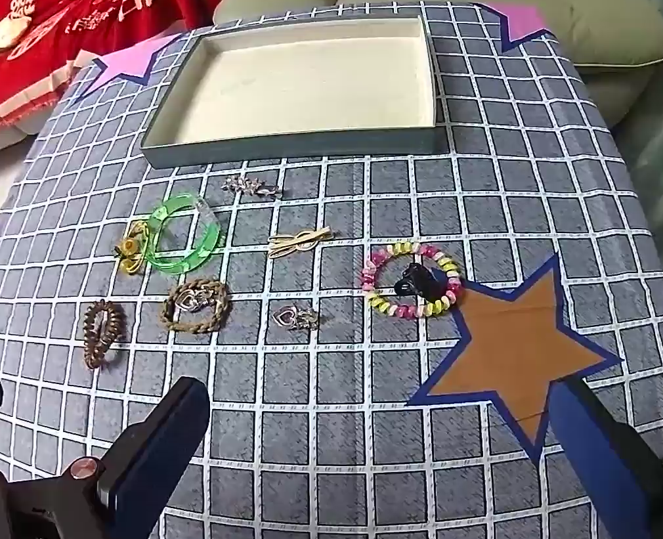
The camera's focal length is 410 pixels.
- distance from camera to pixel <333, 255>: 12 in
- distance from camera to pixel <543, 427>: 9 in
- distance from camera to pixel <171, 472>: 3 in
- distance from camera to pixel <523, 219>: 12 in
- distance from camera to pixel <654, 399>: 9 in
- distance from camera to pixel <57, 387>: 12 in
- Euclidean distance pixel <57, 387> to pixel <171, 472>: 12 in
